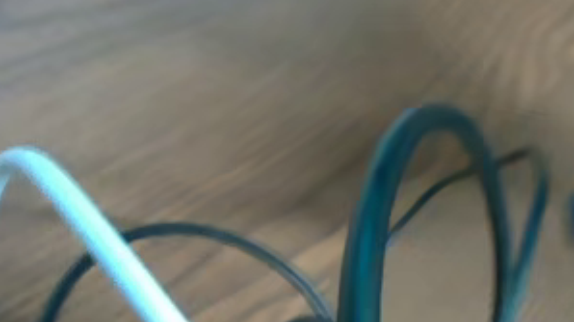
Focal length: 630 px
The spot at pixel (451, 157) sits 0.441 metres from the camera.
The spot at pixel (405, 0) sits 0.543 metres from the camera.
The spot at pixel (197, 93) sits 0.403 metres from the camera.
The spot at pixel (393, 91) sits 0.466 metres from the camera.
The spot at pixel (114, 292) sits 0.309 metres from the camera.
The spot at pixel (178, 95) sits 0.397 metres from the camera.
